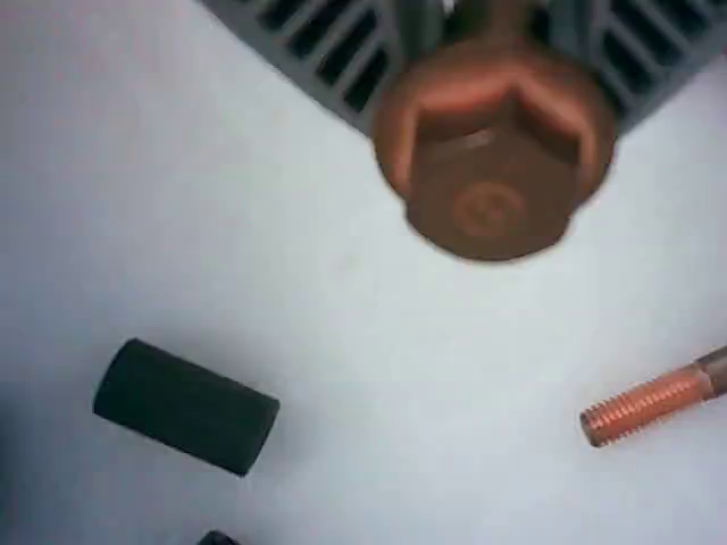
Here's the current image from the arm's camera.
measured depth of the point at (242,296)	0.253 metres
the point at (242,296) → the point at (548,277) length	0.145 metres
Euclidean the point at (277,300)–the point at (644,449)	0.182 metres
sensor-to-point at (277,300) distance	0.250 metres
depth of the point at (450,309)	0.240 metres
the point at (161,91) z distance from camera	0.244 metres
